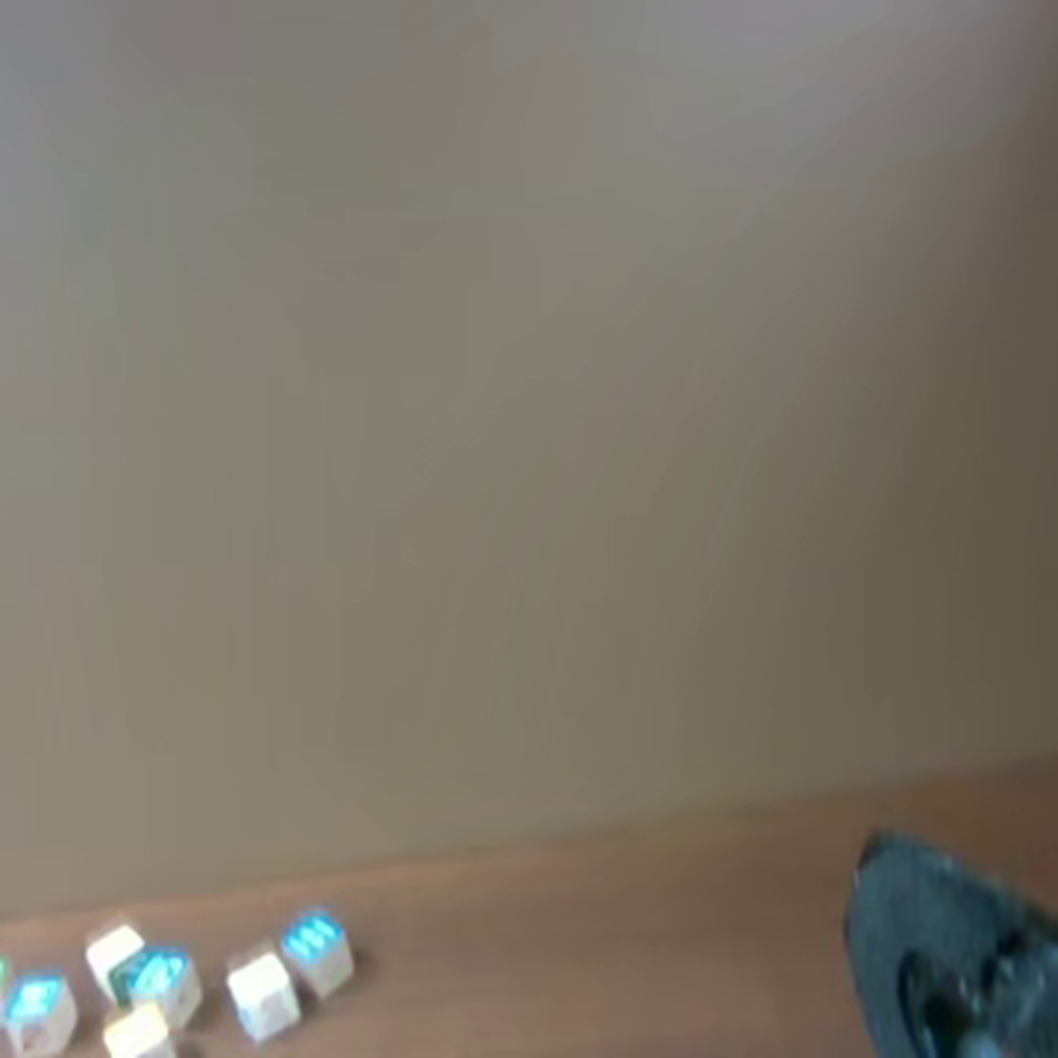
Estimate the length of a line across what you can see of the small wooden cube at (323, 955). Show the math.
True span ≈ 4.6 cm
Opposite edges: (298, 922), (344, 983)
Span in the image = √((344 − 298)² + (983 − 922)²) = 76 px
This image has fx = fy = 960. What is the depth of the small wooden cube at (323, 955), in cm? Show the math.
Depth = focal length × true span ÷ span in the image = 960 × 4.6 ÷ 76 = 58.1 cm
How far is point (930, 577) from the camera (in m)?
0.596
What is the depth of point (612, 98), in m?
0.518
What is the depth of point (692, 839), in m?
0.628
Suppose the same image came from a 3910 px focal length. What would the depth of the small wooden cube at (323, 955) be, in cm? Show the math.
Depth = focal length × true span ÷ span in the image = 3910 × 4.6 ÷ 76 = 236.7 cm
